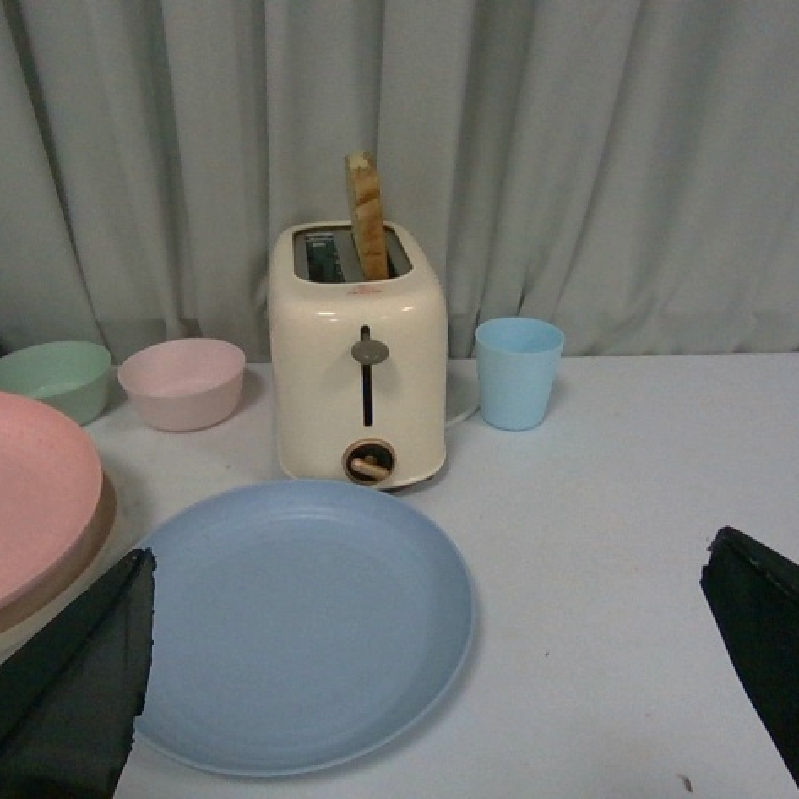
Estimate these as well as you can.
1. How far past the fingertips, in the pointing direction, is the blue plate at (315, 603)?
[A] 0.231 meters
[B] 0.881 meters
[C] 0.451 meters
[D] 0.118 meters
A
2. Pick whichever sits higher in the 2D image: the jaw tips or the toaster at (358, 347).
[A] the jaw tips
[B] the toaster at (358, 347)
B
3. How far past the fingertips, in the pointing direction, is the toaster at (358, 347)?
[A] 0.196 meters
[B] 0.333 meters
B
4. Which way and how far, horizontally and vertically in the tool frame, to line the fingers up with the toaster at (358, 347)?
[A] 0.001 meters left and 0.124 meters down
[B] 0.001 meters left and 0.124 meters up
A
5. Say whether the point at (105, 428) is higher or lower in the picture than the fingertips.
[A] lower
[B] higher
B
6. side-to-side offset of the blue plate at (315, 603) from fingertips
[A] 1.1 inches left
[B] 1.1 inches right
A
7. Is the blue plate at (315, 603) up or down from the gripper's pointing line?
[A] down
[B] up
A
